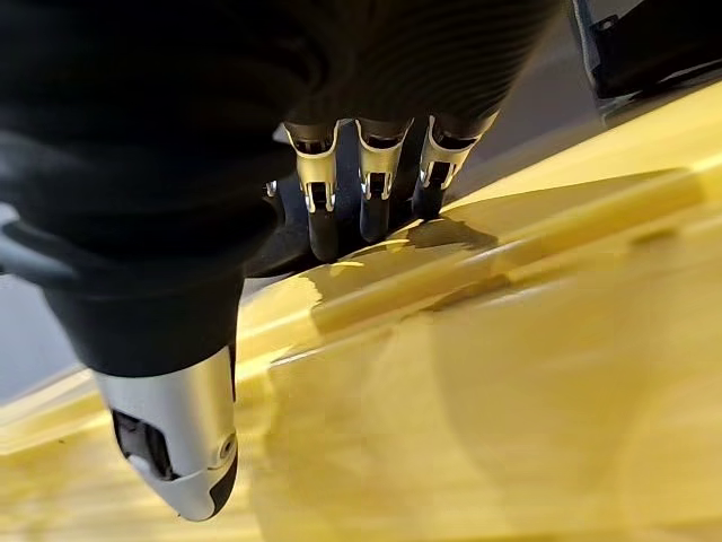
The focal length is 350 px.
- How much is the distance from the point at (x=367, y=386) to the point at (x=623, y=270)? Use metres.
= 0.065
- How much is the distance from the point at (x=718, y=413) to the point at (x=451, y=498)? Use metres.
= 0.059
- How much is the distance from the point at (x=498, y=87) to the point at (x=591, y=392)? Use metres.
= 0.067
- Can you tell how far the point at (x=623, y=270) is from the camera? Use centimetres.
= 7.4
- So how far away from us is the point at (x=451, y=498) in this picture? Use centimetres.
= 9.2
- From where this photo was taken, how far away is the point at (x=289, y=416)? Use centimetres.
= 11.0
